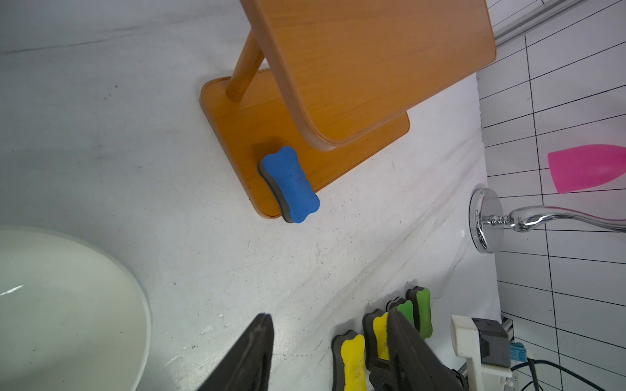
- How about the blue eraser @ [281, 171], does it exceed 4.7 cm across? Write 1 for yes and 0 for no.
- 0
- Camera distance of the white bowl, in cm?
- 15.1 cm
- Give me a length estimate for the blue eraser @ [281, 171]. Answer in cm.
- 6.7 cm
